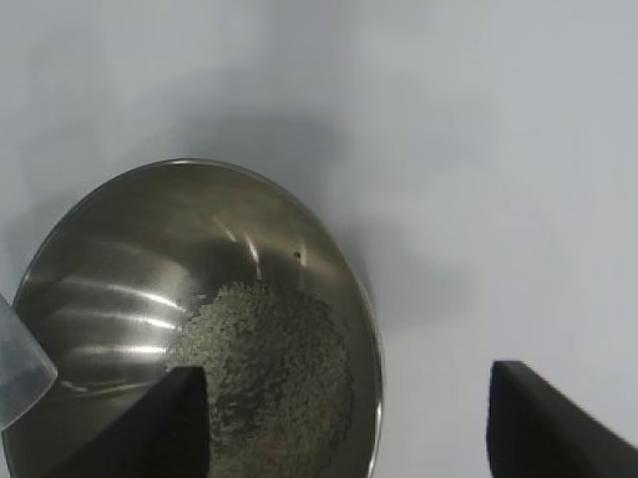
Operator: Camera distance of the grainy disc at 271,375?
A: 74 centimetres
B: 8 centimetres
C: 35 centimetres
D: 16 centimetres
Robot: C: 35 centimetres
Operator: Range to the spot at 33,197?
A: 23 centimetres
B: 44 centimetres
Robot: B: 44 centimetres
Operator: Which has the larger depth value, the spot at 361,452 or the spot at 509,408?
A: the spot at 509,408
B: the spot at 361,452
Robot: B: the spot at 361,452
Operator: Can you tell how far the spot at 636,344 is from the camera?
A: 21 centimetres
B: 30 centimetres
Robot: B: 30 centimetres
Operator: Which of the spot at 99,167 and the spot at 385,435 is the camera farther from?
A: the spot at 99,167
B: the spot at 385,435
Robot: A: the spot at 99,167
